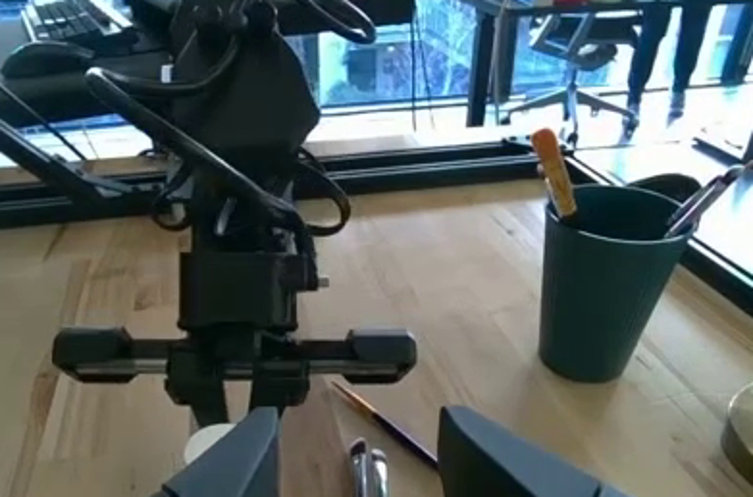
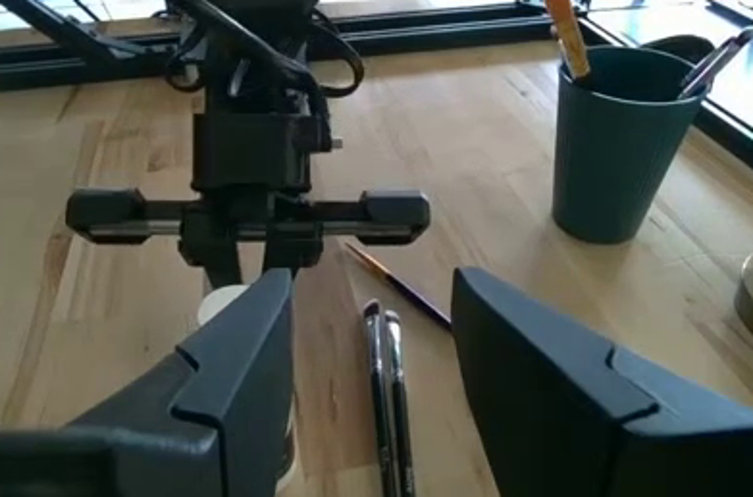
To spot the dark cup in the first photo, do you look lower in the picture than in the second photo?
yes

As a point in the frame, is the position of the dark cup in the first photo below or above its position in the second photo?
below

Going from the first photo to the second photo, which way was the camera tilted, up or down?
down

